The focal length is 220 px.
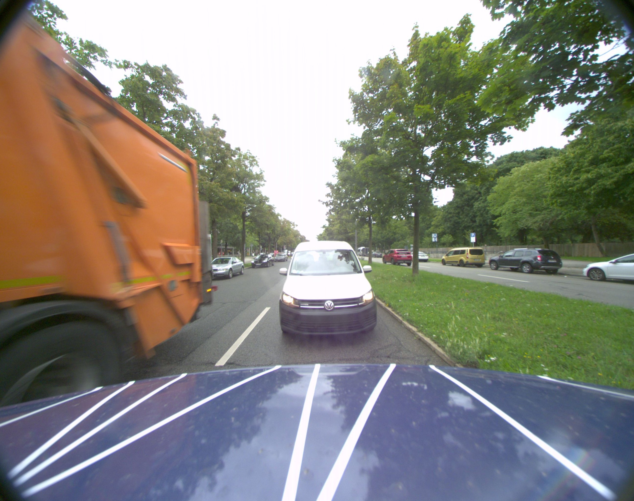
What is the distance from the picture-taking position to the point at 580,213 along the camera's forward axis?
17339mm

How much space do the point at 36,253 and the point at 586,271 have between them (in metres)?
18.5

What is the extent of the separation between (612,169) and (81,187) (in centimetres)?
2327

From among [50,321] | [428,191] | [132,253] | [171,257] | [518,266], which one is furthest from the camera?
[518,266]

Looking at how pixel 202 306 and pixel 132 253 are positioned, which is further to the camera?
pixel 202 306

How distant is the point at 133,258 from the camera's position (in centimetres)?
252

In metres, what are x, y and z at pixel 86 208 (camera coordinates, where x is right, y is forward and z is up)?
(-2.02, 1.95, 0.39)

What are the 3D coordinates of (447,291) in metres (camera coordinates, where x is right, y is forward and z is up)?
(4.27, 7.36, -1.29)

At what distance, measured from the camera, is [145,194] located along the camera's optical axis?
9.14ft

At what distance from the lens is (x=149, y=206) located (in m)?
2.83

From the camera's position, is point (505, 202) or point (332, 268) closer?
point (332, 268)

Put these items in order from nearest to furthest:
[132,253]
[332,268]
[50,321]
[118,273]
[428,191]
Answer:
1. [50,321]
2. [118,273]
3. [132,253]
4. [332,268]
5. [428,191]

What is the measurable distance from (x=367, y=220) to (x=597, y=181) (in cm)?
1440

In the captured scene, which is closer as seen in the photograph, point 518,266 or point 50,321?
point 50,321

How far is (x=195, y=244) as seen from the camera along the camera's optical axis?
3798mm

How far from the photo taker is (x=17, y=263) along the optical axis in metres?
1.50

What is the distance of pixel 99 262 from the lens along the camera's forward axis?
77.5 inches

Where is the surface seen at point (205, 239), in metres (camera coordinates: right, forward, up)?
(-1.97, 3.88, 0.24)

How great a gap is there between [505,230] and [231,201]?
38.8 m

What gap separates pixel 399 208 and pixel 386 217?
38.3 inches

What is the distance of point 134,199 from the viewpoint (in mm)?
2612

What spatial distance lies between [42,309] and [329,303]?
9.82 ft

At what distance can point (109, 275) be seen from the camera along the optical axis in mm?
2062
